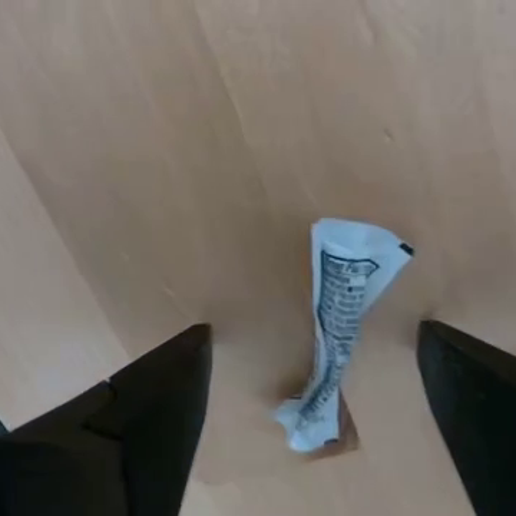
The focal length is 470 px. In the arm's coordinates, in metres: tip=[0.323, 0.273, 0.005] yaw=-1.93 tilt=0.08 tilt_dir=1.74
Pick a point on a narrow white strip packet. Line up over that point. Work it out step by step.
Narrow white strip packet: at (337, 337)
Spot straight below the gripper: (313, 339)
Gap right in the image ≈ 0.005 m
Gap up in the image ≈ 0.003 m
Image right, in the arm's axes = (cos(yaw), sin(yaw)) = (cos(-1.93), sin(-1.93)) = (-0.352, -0.936)
Image up, in the arm's axes = (-sin(yaw), cos(yaw)) = (0.936, -0.352)
Move = gap right × image right + gap up × image up = 0.005 × (-0.352, -0.936) + 0.003 × (0.936, -0.352) = (0.001, -0.006) m
Goal = tip + move = (0.323, 0.273) + (0.001, -0.006) = (0.324, 0.267) m
Distance to move = √(0.001² + (-0.006)²) = 0.006 m
Lined up to begin with (within 0.02 m)? 0.006 < 0.02, so yes
